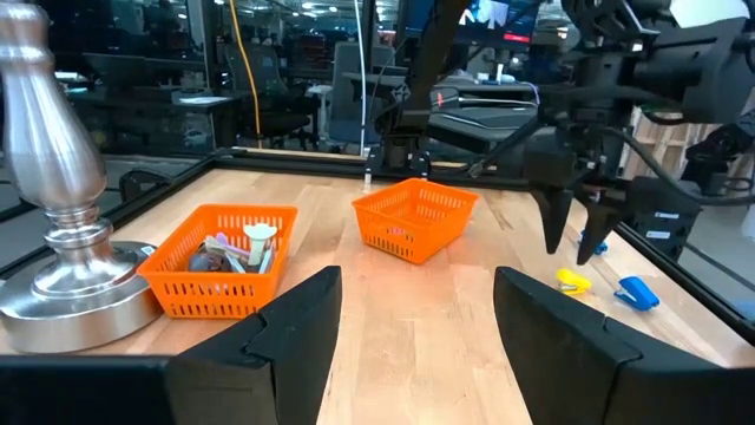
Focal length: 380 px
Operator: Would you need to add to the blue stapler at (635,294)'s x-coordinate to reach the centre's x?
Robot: no
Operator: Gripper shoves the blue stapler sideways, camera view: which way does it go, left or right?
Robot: right
